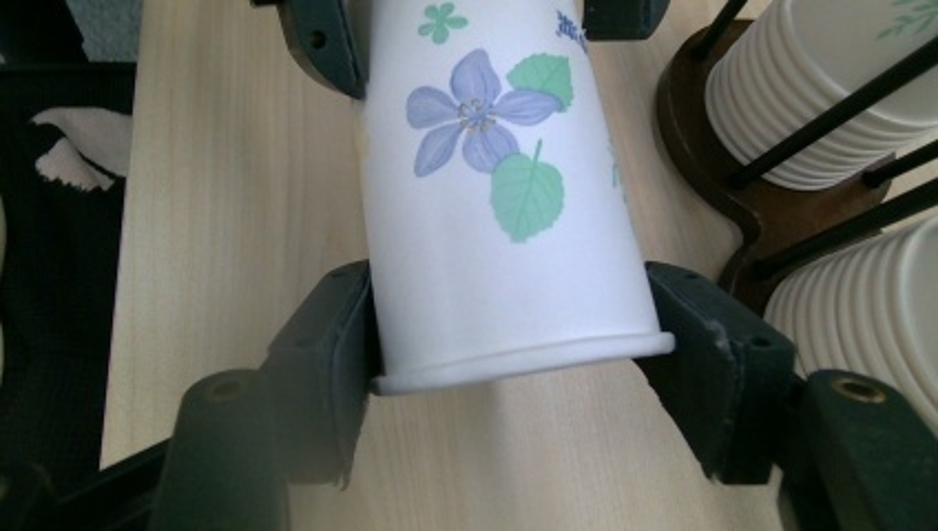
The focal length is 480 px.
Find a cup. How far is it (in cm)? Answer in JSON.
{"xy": [512, 293], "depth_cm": 6.0}
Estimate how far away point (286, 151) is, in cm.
18.3
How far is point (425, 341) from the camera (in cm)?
6.3
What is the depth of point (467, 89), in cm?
6.8
